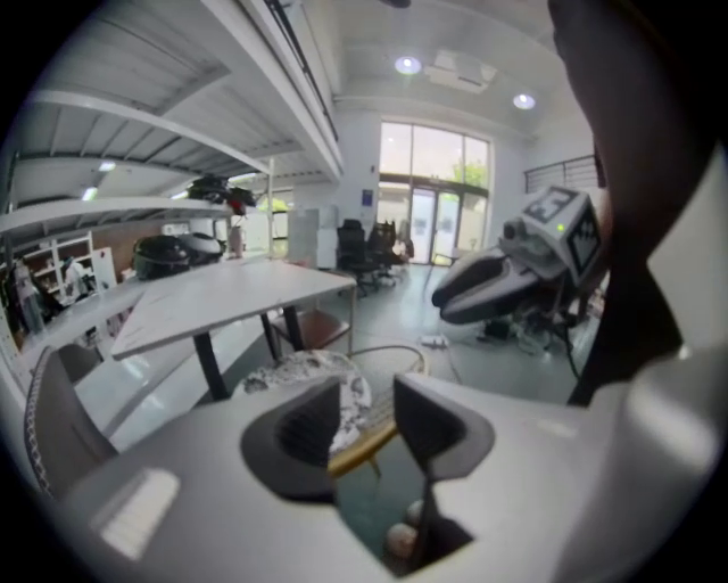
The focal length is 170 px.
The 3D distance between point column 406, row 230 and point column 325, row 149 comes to 2.89 meters.
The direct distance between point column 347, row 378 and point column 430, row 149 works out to 5.91 meters.
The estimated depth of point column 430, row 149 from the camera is 3.99 meters.
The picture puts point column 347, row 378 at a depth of 0.53 meters.
